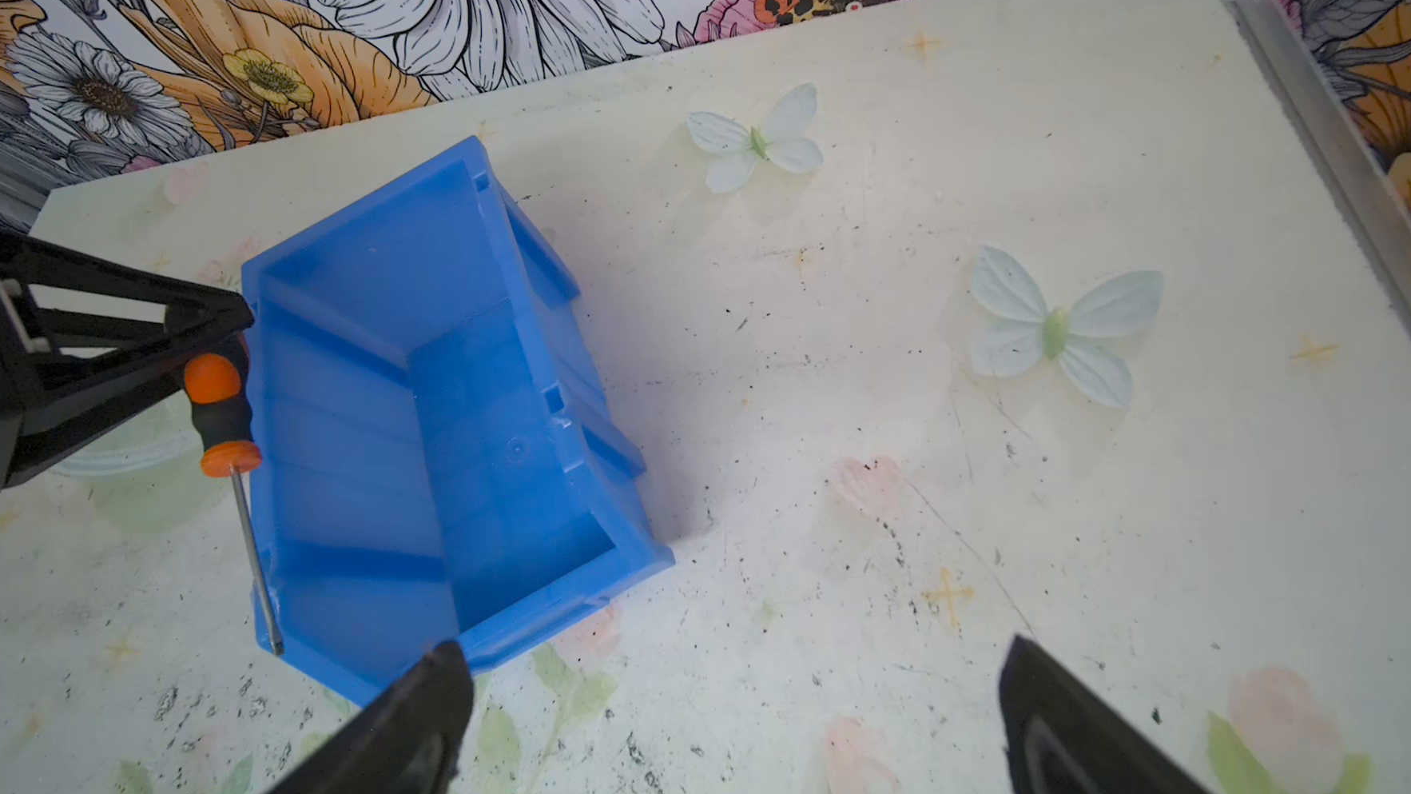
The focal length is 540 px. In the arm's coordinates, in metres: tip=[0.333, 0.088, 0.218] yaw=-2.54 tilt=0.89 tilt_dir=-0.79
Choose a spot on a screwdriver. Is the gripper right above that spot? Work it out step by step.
Screwdriver: at (223, 409)
Where the gripper would land: (812, 623)
Offset right in the picture ≈ -0.229 m
Offset up in the picture ≈ 0.080 m
Picture right, in the arm's axes = (cos(yaw), sin(yaw)) = (cos(-2.54), sin(-2.54)) = (-0.824, -0.566)
Picture up, in the arm's axes = (-sin(yaw), cos(yaw)) = (0.566, -0.824)
Move = offset right × picture right + offset up × picture up = -0.229 × (-0.824, -0.566) + 0.080 × (0.566, -0.824) = (0.234, 0.064) m
Target = tip + move = (0.333, 0.088) + (0.234, 0.064) = (0.567, 0.152) m
Distance to move = √(0.234² + 0.064²) = 0.243 m
Lined up (within 0.02 m)? 0.243 ≥ 0.02, so no
